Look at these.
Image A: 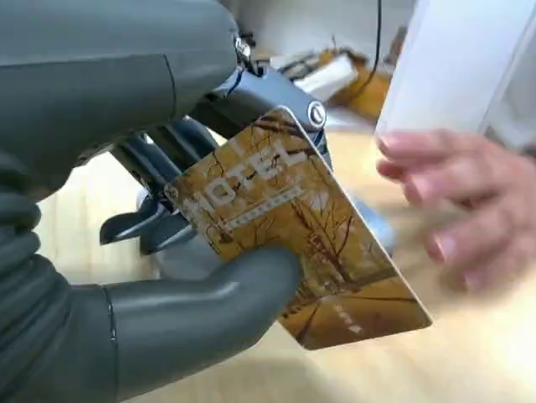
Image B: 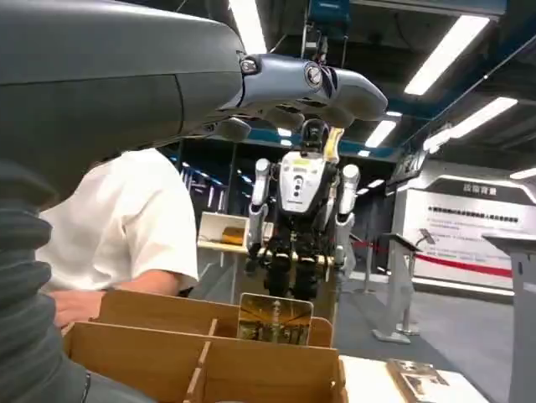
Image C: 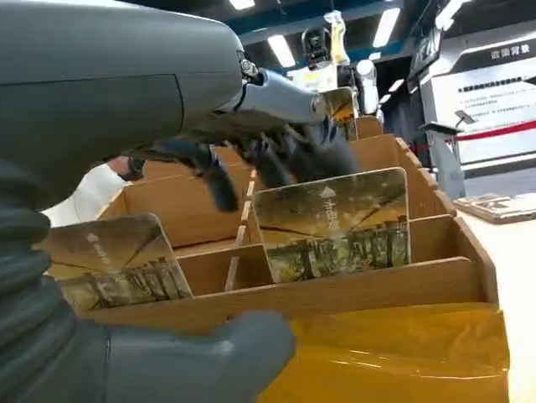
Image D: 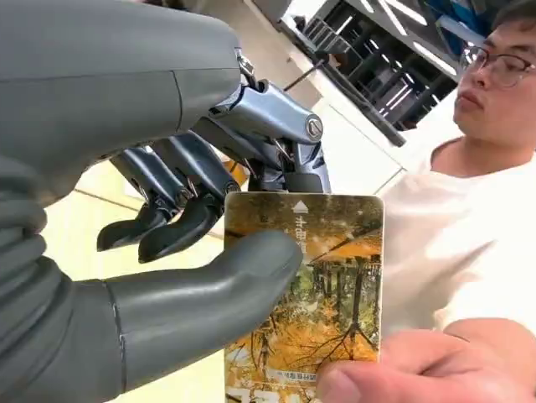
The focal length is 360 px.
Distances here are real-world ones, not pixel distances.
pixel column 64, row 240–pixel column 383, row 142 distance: 0.372m
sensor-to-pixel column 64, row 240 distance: 0.337m
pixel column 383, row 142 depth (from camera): 0.455m
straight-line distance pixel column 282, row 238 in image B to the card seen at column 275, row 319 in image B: 1.738m
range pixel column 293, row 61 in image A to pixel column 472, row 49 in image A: 0.274m
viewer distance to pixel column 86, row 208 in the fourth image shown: 0.380m
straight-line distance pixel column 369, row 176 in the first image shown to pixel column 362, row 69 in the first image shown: 0.263m
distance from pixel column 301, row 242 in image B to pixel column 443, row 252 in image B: 3.014m
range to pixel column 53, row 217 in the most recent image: 0.344m
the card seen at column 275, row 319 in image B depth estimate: 0.262m
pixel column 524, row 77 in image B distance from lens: 2.612m
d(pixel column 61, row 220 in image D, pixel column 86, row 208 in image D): 0.035m
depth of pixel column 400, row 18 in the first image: 0.629m
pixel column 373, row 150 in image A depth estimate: 0.400m
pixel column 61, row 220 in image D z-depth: 0.348m
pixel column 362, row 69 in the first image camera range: 0.522m
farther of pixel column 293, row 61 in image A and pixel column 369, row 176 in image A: Pixel column 293, row 61 in image A
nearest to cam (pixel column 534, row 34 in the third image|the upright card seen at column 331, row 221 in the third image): The upright card seen at column 331, row 221 in the third image
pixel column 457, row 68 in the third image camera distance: 4.050m
